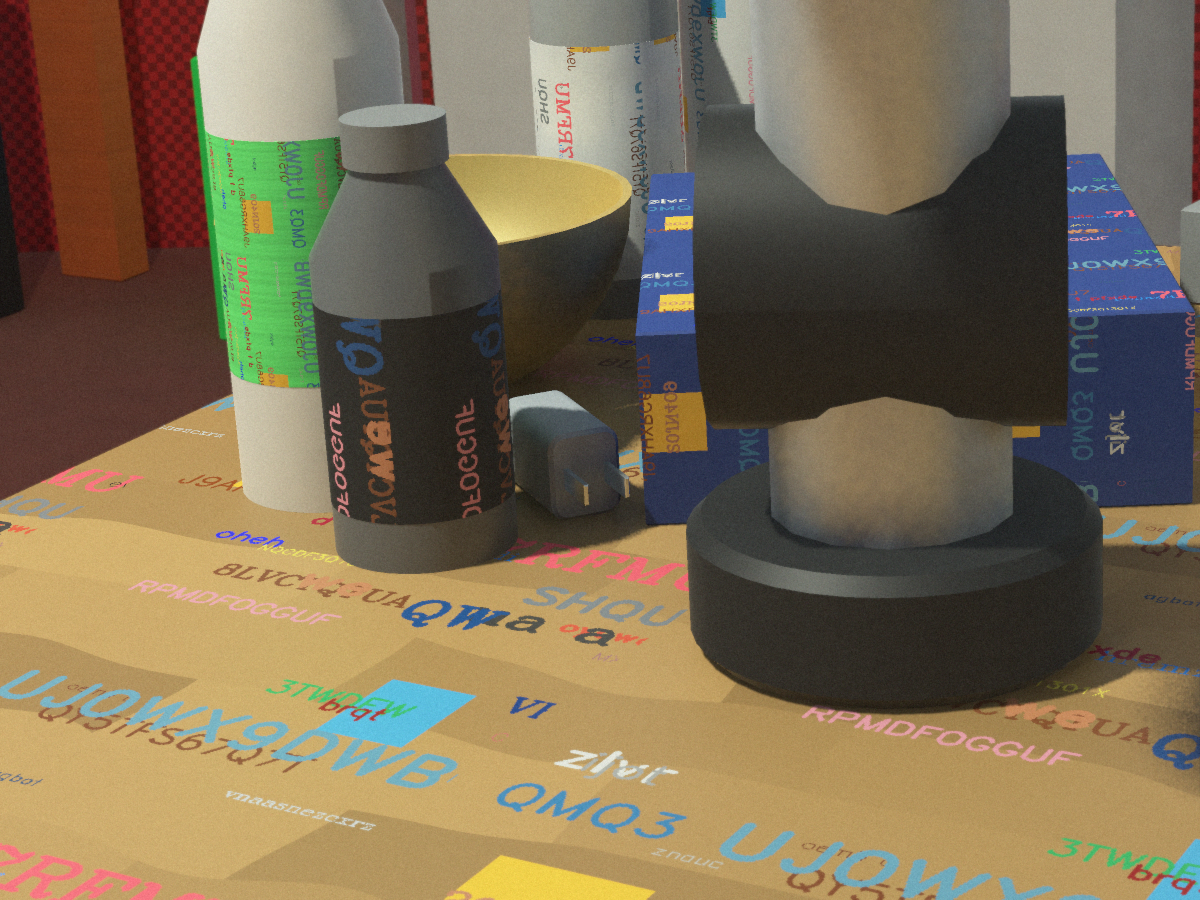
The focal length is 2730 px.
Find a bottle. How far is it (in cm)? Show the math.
Pixel: (411, 354)
Edges: (391, 105), (428, 572)
Apparent size = √((428 - 391)² + (572 - 105)²) = 468 px
Actual size ≈ 13.2 cm
Distance from the camera = focal length · actual size / apparent size = 2730 · 13.2 / 468 = 77.0 cm
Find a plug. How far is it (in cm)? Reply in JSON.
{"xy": [565, 456], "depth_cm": 80.3}
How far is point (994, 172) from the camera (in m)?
0.646
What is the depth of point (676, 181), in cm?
95.8
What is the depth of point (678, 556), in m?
0.777
